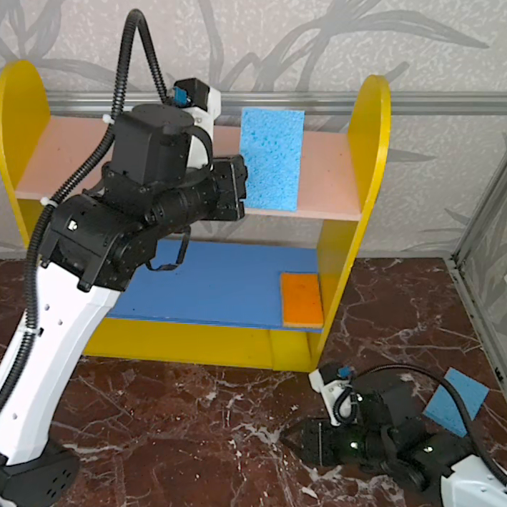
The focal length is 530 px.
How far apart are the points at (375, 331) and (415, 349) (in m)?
0.086
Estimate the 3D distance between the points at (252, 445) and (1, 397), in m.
0.579
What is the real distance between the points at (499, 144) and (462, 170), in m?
0.080
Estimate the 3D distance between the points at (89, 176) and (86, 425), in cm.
59.2
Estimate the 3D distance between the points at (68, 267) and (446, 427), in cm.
80.9
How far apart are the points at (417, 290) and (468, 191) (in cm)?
23.9
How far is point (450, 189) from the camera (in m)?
1.149
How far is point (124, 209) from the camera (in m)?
0.479
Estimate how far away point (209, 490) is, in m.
0.891
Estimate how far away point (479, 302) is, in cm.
121.1
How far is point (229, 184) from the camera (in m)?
0.555
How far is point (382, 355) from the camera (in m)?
1.070
